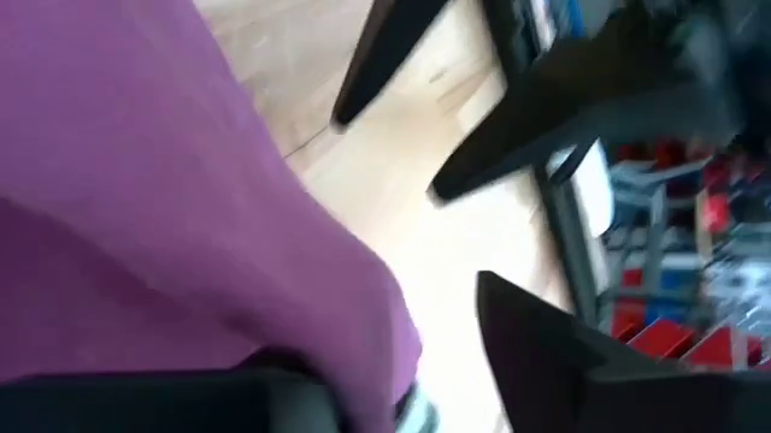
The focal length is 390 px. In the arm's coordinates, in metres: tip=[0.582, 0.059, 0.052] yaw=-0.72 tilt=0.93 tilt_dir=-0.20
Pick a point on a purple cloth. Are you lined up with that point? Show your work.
Purple cloth: at (181, 265)
Where the gripper would land if it went straight down: (280, 270)
Offset right in the picture ≈ -0.040 m
Offset up in the picture ≈ 0.003 m
Picture right, in the arm's axes = (cos(yaw), sin(yaw)) = (cos(-0.72), sin(-0.72)) = (0.752, -0.659)
Picture up, in the arm's axes = (-sin(yaw), cos(yaw)) = (0.659, 0.752)
Move = offset right * picture right + offset up * picture up = -0.040 * (0.752, -0.659) + 0.003 * (0.659, 0.752) = (-0.028, 0.029) m
New position = tip + move = (0.582, 0.059) + (-0.028, 0.029) = (0.554, 0.088) m
Length of the move = sqrt((-0.028)^2 + 0.029^2) = 0.040 m
Lined up (within 0.02 m)? 0.040 >= 0.02, so no
